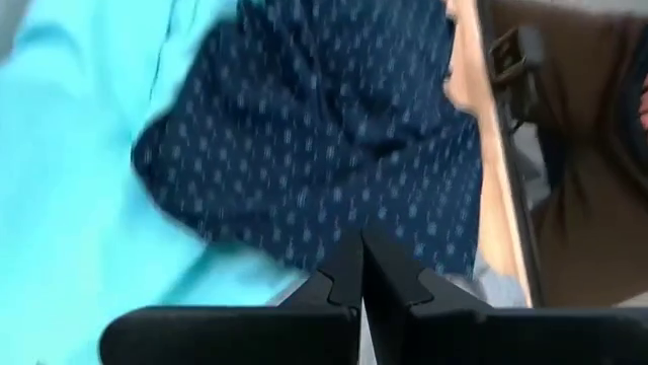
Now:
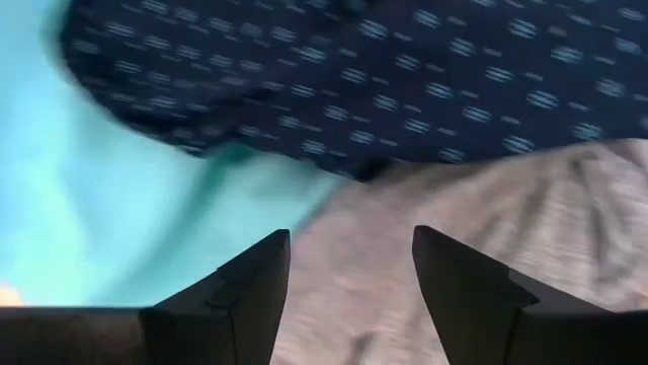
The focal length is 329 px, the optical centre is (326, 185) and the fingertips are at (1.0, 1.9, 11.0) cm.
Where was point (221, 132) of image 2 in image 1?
[227, 231]
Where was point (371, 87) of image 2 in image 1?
[332, 225]
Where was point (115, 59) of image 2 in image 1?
[169, 173]
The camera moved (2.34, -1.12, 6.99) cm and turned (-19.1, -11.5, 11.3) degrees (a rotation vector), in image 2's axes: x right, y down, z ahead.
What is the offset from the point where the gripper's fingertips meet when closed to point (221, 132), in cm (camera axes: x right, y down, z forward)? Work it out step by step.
Match in image 1: (227, 231)
Lens distortion: small
With the camera's turn undone = (227, 231) rotated by (19.1, 11.5, -11.3) degrees = (296, 133)
Parallax in x = 296 − 221 = 75 px
Pixels from centre = 296 − 326 = -30 px
Depth = (focal length × move right − pixels from centre × move ahead) ÷ parallax = (329 × 2.34 − (-30) × 6.99) ÷ 75 = (769.86 − (-209.7)) ÷ 75 = 979.56 ÷ 75 = 13.1 cm
Right of the camera = (x − centre x) × depth ÷ focal length = (221 − 326) × 13.1 ÷ 329 = -4.2 cm
Down from the camera = (y − centre y) × depth ÷ focal length = (132 − 185) × 13.1 ÷ 329 = -2.1 cm
Offset = (right, down, depth) − fingertips = (-4.2, -2.1, 13.1) − (1.0, 1.9, 11.0) = (-5.2, -4.0, 2.1) cm
If I closed now, would that point be between the fingertips? no
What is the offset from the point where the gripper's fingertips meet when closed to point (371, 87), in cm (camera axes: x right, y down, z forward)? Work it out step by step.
Match in image 1: (332, 225)
Lens distortion: small
With the camera's turn undone = (332, 225) rotated by (19.1, 11.5, -11.3) degrees = (397, 105)
Parallax in x = 397 − 371 = 26 px
Pixels from centre = 397 − 326 = 71 px
Depth = (focal length × move right − pixels from centre × move ahead) ÷ parallax = (329 × 2.34 − 71 × 6.99) ÷ 26 = (769.86 − 496.29) ÷ 26 = 273.57 ÷ 26 = 10.5 cm
Right of the camera = (x − centre x) × depth ÷ focal length = (371 − 326) × 10.5 ÷ 329 = 1.4 cm
Down from the camera = (y − centre y) × depth ÷ focal length = (87 − 185) × 10.5 ÷ 329 = -3.1 cm
Offset = (right, down, depth) − fingertips = (1.4, -3.1, 10.5) − (1.0, 1.9, 11.0) = (0.4, -5.0, -0.5) cm
If I closed now, would that point be between the fingertips? no
